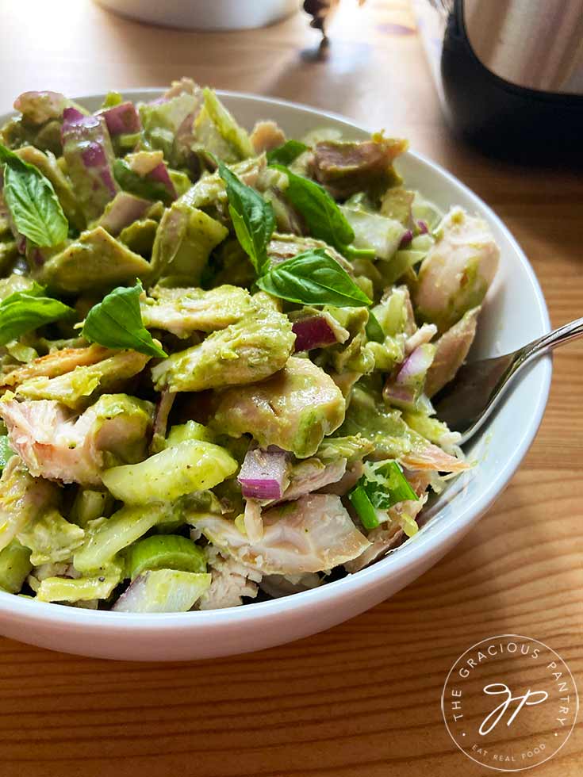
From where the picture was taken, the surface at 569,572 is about 37.8 centimeters away.
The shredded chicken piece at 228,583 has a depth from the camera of 32.9 centimeters.
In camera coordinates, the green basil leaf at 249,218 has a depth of 36.7 centimeters.
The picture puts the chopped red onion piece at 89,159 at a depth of 39.8 centimeters.
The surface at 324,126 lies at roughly 48.5 centimeters from the camera.
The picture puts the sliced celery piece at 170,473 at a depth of 31.8 centimeters.
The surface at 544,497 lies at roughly 40.3 centimeters from the camera.
